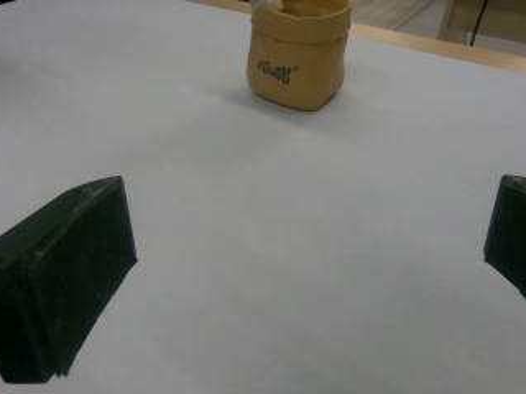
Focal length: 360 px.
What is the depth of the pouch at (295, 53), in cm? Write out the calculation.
Actual span ≈ 7.8 cm
Opposite edges: (249, 51), (344, 56)
Span in pixels = sqrt((344 - 249)^2 + (56 - 51)^2) = 95 px
Depth = focal length * actual span / span in pixels = 360 * 7.8 / 95 = 29.6 cm
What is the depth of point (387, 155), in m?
0.26
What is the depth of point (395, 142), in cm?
27.1
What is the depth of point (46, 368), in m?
0.06
